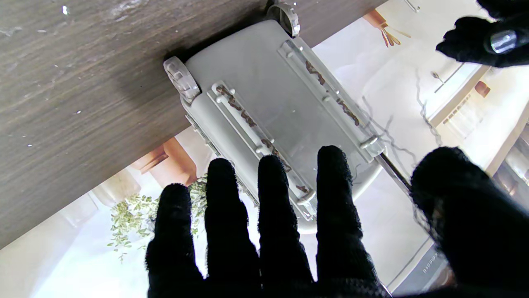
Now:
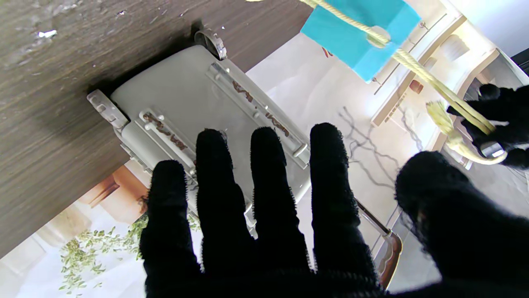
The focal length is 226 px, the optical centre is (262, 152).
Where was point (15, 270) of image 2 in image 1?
[71, 221]
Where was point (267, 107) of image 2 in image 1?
[338, 92]
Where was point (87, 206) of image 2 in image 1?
[138, 172]
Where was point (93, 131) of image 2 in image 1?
[158, 99]
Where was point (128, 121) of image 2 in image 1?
[200, 91]
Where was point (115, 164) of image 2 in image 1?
[167, 135]
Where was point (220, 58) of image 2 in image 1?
[293, 35]
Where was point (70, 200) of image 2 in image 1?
[123, 165]
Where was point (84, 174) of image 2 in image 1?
[140, 141]
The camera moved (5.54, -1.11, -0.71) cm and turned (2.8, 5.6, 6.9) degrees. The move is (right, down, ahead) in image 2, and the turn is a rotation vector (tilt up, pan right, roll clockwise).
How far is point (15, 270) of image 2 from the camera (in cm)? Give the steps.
Match in image 1: (71, 221)
Lens distortion: too large to triangulate
Estimated depth ≈ 40.1 cm
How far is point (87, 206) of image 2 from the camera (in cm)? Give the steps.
Match in image 1: (138, 172)
Lens distortion: small
Without the rotation = (138, 172) rotated by (-2.8, -5.6, -6.9) degrees = (111, 202)
Parallax in x = 111 − 87 = 24 px
Pixels from centre = 111 − 262 = -151 px
Depth = (focal length × move right − pixels from centre × move ahead) / parallax = (226 × 5.54 − (-151) × (-0.71)) / 24 = (1252.04 − 107.21) / 24 = 1144.83 / 24 = 47.7 cm
